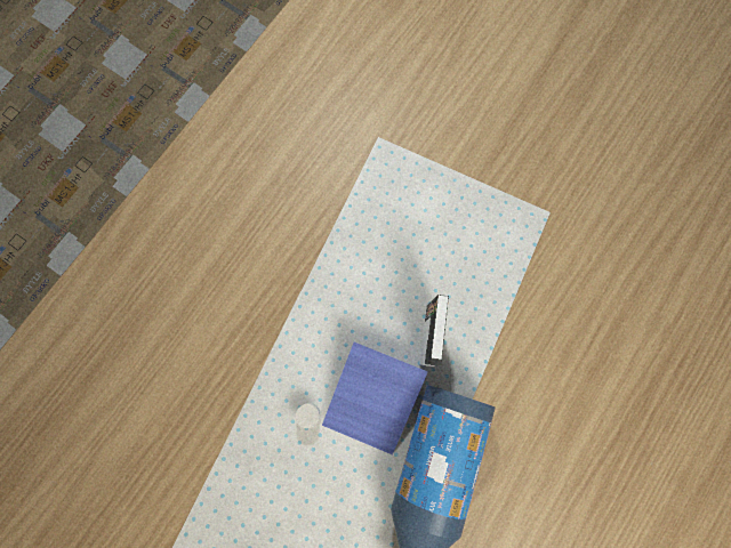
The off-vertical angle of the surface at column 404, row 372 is 68 deg.
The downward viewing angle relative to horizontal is 79 deg.
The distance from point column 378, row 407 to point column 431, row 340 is 9.5 cm.
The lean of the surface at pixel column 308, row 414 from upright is 90 deg.
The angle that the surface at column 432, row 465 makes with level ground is 24 deg.
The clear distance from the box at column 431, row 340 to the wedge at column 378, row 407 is 0.5 cm.
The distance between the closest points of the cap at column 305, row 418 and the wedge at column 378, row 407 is 0.4 cm.
